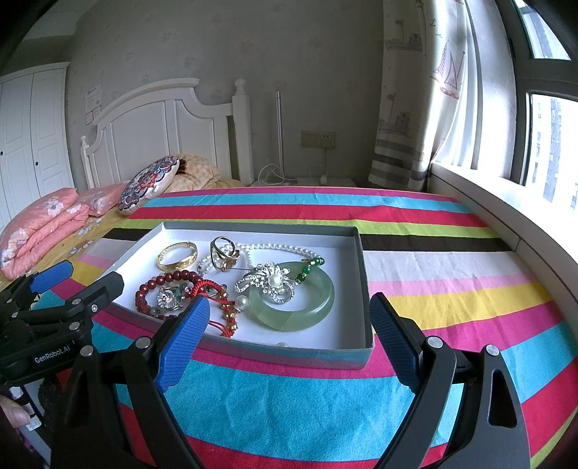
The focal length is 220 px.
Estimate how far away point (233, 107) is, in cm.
97.5
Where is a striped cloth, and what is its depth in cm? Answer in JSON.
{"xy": [448, 274], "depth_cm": 22.5}
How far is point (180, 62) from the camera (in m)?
0.877
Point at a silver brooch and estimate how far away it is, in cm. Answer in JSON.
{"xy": [267, 277], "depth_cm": 20.1}
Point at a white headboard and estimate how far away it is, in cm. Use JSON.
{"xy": [159, 119], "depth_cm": 103.8}
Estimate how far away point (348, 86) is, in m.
0.887
